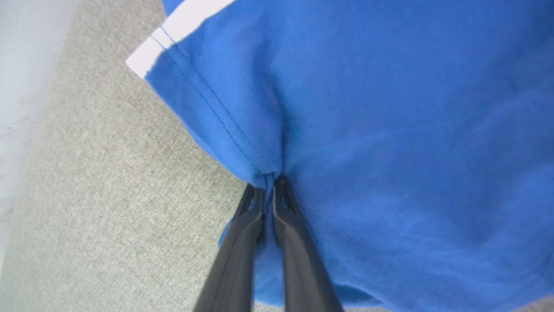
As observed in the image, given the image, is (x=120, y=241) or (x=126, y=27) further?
(x=120, y=241)

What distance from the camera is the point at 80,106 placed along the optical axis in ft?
0.46

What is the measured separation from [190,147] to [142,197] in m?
0.05

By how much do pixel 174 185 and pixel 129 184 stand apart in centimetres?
3.6

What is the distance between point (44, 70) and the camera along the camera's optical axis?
14.2cm

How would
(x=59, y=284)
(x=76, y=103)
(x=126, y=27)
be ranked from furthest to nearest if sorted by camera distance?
1. (x=59, y=284)
2. (x=76, y=103)
3. (x=126, y=27)

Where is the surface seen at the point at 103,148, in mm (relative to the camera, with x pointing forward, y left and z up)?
(142, 118, 2)

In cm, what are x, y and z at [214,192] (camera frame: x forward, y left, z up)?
(12.6, 3.6, -2.5)

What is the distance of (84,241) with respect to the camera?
161 mm

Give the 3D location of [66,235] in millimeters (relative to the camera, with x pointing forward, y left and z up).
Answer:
(165, 171, -69)

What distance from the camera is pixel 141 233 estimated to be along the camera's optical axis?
14.5 cm

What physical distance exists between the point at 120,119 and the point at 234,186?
0.09 m

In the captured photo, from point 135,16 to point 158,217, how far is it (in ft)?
0.41

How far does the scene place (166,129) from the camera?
12.8 cm

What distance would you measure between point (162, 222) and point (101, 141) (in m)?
0.07

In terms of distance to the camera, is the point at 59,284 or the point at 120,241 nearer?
the point at 120,241

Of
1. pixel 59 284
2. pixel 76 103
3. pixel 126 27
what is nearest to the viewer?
pixel 126 27

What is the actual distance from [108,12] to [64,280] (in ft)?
0.73

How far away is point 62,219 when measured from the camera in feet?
0.54

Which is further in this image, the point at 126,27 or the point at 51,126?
the point at 51,126

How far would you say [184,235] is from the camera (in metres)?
0.14

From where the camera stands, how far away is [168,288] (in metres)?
0.15

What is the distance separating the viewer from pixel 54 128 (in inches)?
5.92
